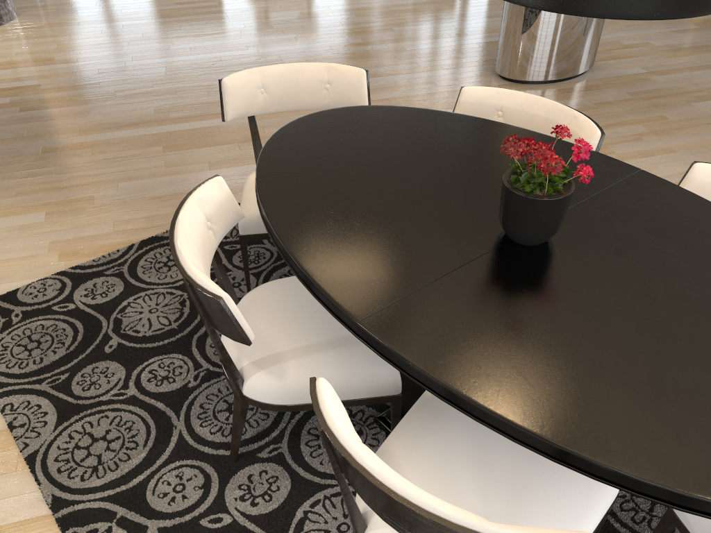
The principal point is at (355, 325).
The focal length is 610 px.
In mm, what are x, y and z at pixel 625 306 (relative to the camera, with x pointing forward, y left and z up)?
(1498, -661, 46)

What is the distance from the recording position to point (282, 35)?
213 inches

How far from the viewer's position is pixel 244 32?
17.9 ft

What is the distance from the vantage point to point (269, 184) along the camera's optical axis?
1.94m

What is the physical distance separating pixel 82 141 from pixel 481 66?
119 inches

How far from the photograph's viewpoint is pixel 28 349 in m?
2.47

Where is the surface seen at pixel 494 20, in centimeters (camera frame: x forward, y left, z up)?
(572, -130, 285)

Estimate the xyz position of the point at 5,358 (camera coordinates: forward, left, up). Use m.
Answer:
(2.43, 1.39, -0.13)

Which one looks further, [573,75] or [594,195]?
[573,75]

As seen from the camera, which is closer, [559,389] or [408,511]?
[408,511]

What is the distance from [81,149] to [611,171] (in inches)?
124

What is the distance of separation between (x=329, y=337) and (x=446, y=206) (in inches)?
21.0

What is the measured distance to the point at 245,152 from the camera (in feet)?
12.3

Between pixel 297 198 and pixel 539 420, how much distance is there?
40.4 inches

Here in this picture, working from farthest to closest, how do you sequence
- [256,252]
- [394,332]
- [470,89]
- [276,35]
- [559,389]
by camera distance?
[276,35], [256,252], [470,89], [394,332], [559,389]

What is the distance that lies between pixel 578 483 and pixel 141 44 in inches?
206

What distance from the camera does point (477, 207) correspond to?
1.84 m

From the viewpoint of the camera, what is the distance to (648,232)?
5.69 feet

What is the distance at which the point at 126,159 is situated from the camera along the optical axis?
369 cm

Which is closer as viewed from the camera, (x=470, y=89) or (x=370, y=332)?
(x=370, y=332)

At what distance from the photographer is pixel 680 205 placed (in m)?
1.84

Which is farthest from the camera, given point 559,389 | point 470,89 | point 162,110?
point 162,110

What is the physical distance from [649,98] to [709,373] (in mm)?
3726
